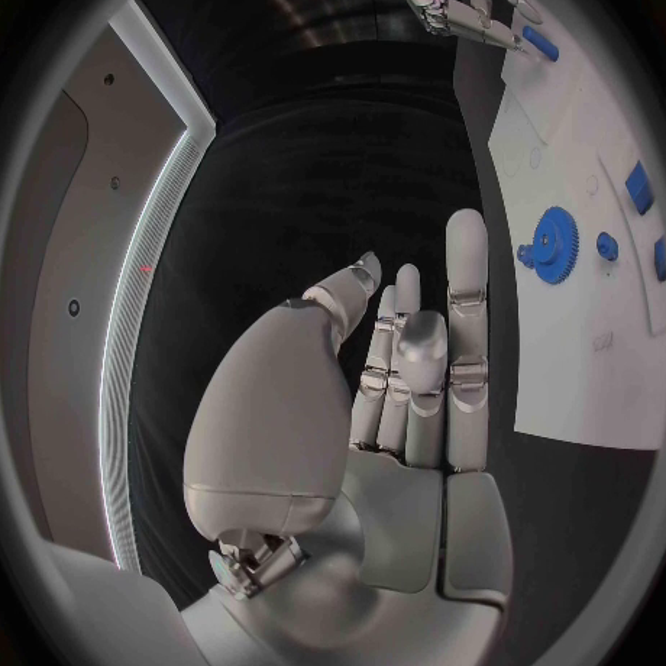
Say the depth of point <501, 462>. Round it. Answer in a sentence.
From where the picture was taken, point <501, 462> is about 17 cm away.
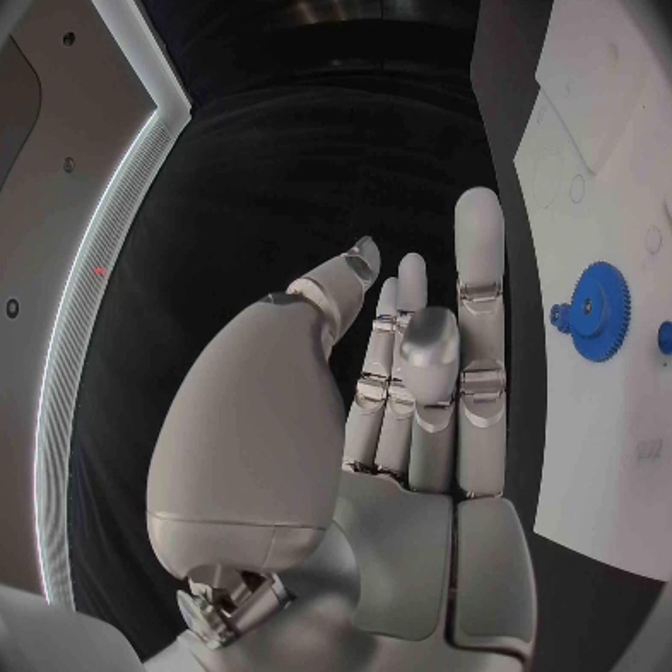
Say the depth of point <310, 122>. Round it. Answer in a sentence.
From where the picture was taken, point <310, 122> is about 85 cm away.
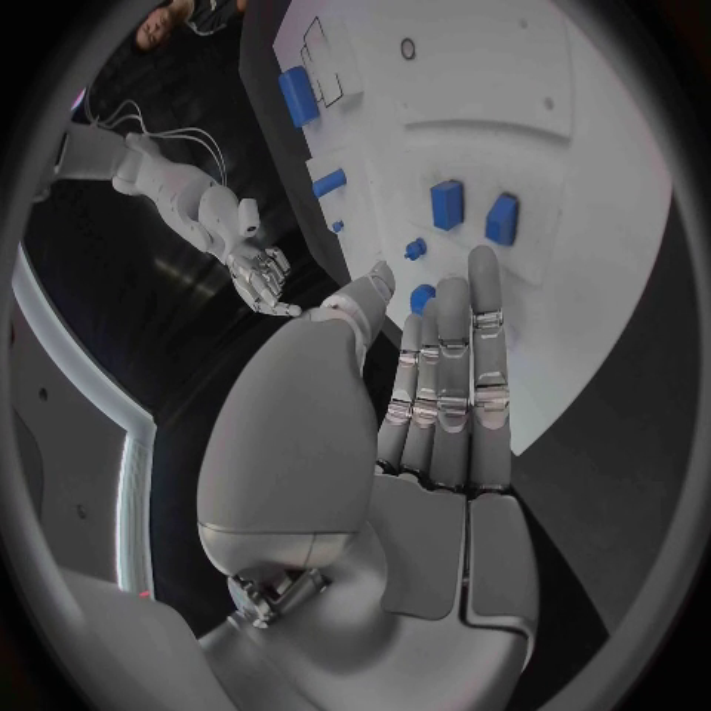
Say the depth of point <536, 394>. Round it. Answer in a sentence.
From where the picture was taken, point <536, 394> is about 12 cm away.
